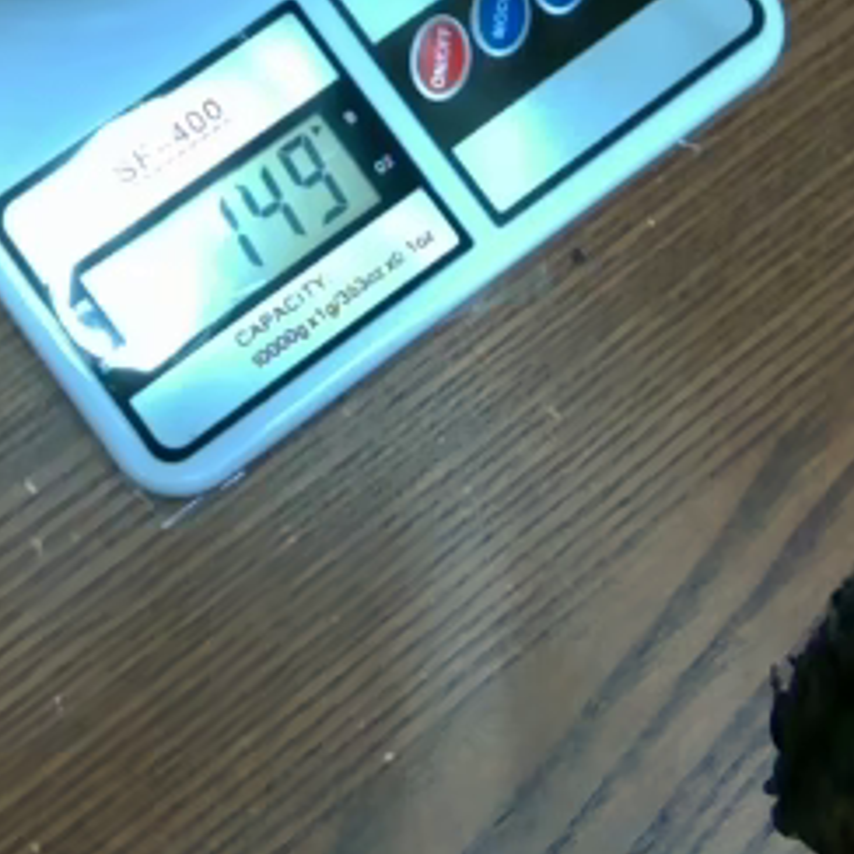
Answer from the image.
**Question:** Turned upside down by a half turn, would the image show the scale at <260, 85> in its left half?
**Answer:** No

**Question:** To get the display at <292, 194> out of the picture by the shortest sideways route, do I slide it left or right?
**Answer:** Left

